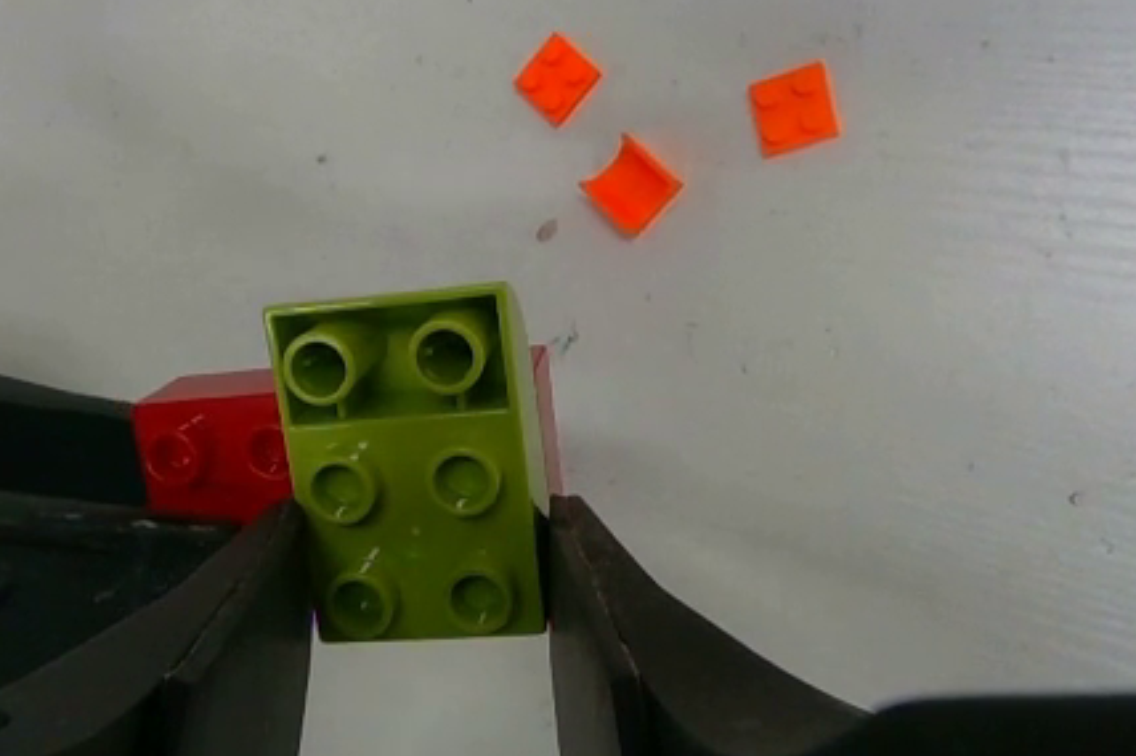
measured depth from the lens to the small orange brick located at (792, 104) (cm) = 22
